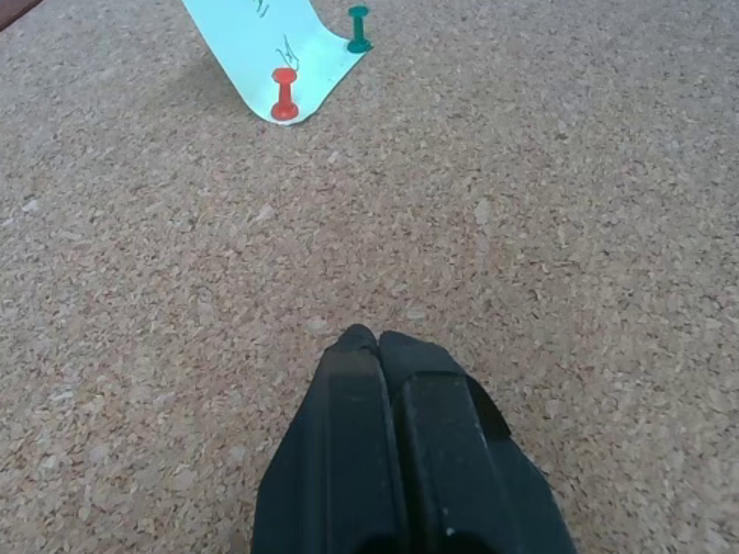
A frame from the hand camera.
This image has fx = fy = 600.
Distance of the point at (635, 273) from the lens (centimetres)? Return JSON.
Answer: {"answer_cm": 12.0}
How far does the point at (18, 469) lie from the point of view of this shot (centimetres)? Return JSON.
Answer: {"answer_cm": 9.6}
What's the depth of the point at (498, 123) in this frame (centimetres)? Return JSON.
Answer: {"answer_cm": 15.7}
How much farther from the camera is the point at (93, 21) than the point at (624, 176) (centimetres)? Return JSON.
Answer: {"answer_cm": 8.0}
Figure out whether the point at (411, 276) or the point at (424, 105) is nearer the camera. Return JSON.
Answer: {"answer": "point at (411, 276)"}
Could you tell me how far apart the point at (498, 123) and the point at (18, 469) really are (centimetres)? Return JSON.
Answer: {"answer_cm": 13.2}
